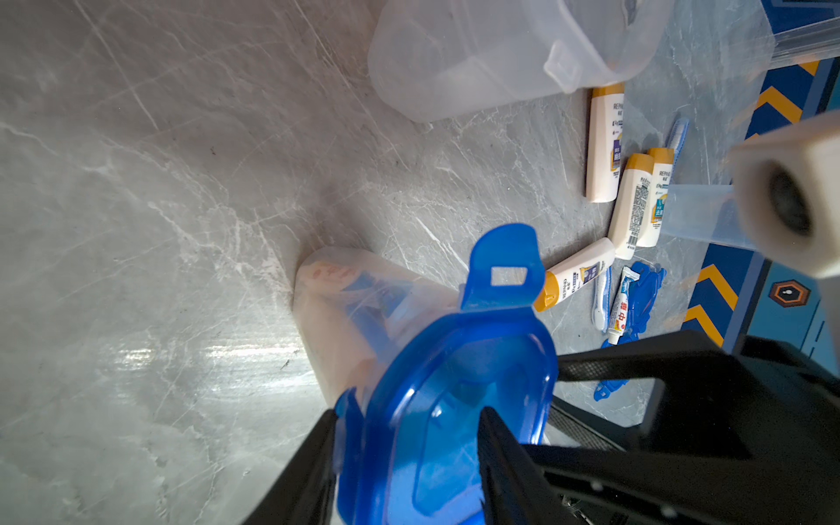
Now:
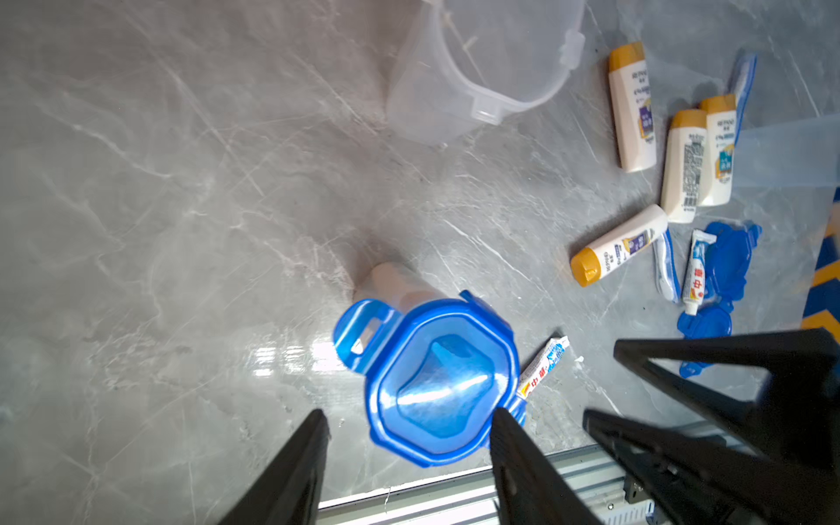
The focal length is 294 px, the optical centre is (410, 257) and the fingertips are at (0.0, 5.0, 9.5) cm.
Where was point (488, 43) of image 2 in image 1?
out of view
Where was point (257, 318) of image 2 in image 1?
[119, 324]
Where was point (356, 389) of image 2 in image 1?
[274, 426]
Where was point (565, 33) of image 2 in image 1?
out of view
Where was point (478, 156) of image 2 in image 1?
[463, 150]
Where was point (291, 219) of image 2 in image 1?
[203, 176]
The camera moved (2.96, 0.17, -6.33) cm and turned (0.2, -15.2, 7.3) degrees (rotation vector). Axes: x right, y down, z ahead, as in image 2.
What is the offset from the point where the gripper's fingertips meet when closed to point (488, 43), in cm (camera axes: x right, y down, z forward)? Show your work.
In image 1: out of view, so can't triangulate
Estimated depth ≈ 18.7 cm
Right of the camera ≈ 4.9 cm
Down from the camera ≈ -12.8 cm
Offset = (right, down, depth) - fingertips = (4.9, -12.8, 18.7) - (0.0, 5.0, 9.5) = (4.9, -17.8, 9.2) cm
Would the fingertips close on that exact spot? no
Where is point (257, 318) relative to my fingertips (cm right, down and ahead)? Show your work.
In image 1: (119, 324)
Lens distortion: small, but non-square pixels can throw off triangulation
Estimated depth ≈ 25.9 cm
Right of the camera ≈ -13.5 cm
Down from the camera ≈ 5.0 cm
Offset = (right, down, depth) - fingertips = (-13.5, 5.0, 25.9) - (0.0, 5.0, 9.5) = (-13.5, 0.0, 16.4) cm
Would the fingertips close on that exact spot? no
